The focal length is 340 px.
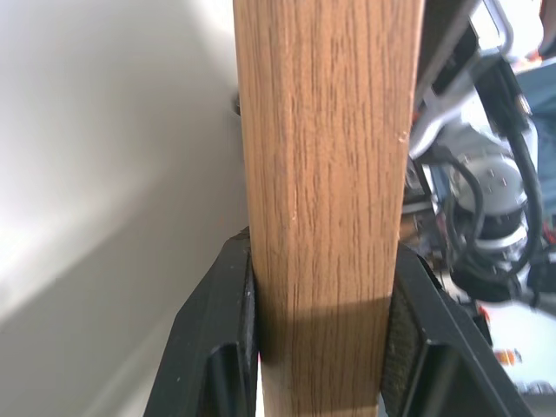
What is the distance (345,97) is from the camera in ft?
0.18

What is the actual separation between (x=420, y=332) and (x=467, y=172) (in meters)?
0.22

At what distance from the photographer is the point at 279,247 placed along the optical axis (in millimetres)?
62

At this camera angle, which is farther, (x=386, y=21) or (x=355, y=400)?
(x=355, y=400)

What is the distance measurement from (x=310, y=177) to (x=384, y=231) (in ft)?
0.06

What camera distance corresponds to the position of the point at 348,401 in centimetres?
7.5

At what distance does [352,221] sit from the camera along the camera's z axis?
0.06 metres

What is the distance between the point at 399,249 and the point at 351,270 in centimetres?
2.0

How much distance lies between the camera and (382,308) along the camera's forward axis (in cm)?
6.6

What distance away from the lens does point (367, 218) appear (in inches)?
2.41

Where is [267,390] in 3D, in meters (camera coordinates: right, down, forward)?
(-0.003, 0.044, 0.083)

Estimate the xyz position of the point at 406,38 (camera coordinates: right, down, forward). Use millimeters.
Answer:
(21, -28, 55)

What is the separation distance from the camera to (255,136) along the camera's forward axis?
0.06 meters

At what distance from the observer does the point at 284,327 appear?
6.6 cm

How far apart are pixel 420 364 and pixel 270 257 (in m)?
0.03

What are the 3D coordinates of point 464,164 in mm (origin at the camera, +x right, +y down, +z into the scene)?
(131, -32, 240)

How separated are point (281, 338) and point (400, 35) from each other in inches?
2.30

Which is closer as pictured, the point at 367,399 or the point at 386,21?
the point at 386,21

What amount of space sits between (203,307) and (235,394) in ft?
0.05

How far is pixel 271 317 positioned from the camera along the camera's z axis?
0.07 meters
